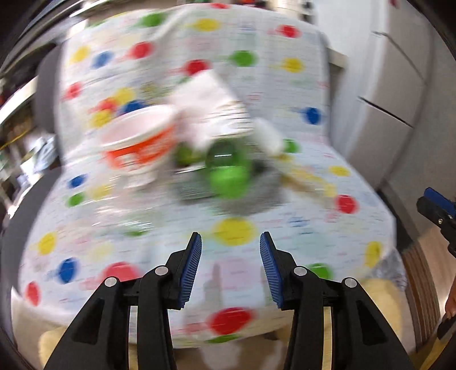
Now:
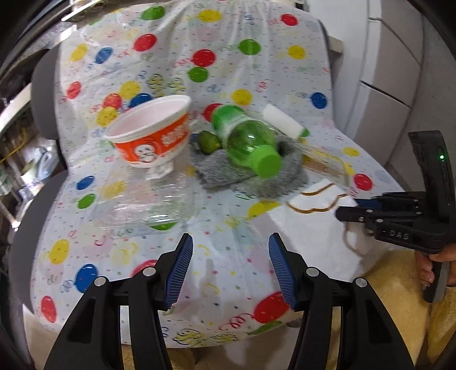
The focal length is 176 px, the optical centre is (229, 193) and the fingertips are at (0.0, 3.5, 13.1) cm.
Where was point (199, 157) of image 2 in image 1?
[179, 169]
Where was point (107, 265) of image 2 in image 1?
[87, 261]
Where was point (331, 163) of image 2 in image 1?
[312, 183]
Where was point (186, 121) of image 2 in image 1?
[171, 133]
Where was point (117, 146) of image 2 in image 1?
[105, 153]
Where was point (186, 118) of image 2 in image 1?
[172, 129]
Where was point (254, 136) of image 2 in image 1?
[230, 154]
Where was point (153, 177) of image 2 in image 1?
[135, 184]
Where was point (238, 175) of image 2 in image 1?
[213, 190]
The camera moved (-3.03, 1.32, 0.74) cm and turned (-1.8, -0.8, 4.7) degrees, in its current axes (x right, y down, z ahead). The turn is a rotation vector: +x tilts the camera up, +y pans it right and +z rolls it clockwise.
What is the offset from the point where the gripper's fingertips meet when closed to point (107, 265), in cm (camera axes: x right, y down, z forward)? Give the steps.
In image 1: (87, 261)
Lens distortion: too large to triangulate
Depth by eye ≈ 14.8 cm
Right of the camera ≈ -13.4 cm
Down from the camera ≈ 8.0 cm
From the fingertips = (right, down, depth) - fingertips = (-13.4, 8.0, 14.8) - (0.0, 3.5, 13.1) = (-13.4, 4.5, 1.7) cm
Between the fingers? no
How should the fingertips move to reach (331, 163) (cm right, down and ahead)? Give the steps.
In image 1: (312, 183)
Lens distortion: too large to triangulate
Depth by eye ≈ 24.4 cm
Right of the camera ≈ 16.2 cm
Down from the camera ≈ -4.9 cm
From the fingertips = (right, down, depth) - fingertips = (16.2, -4.9, 24.4) - (0.0, 3.5, 13.1) = (16.2, -8.4, 11.3) cm
Between the fingers? no
